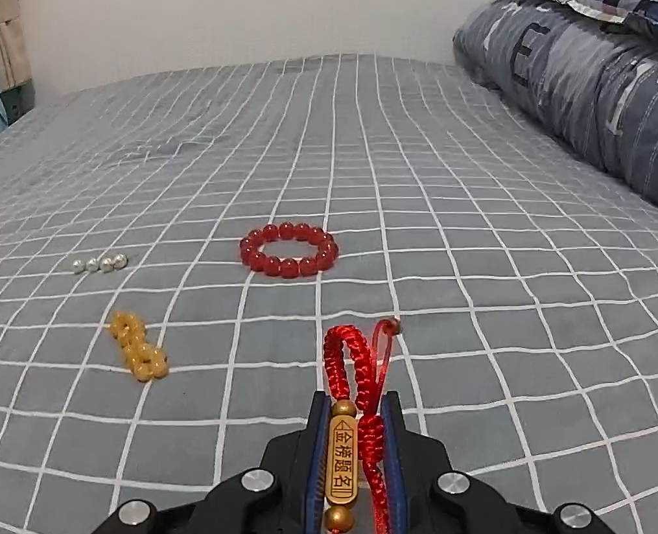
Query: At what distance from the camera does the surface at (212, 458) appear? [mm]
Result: About 161 millimeters.
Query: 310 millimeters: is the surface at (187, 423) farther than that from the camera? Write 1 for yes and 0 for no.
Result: 0
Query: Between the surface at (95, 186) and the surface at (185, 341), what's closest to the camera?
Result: The surface at (185, 341).
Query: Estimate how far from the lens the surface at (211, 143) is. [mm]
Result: About 607 millimeters.
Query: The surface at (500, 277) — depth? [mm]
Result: About 272 millimeters.
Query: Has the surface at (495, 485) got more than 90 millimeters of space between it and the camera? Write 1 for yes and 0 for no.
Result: 1
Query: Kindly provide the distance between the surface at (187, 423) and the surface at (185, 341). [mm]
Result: About 61 millimeters.
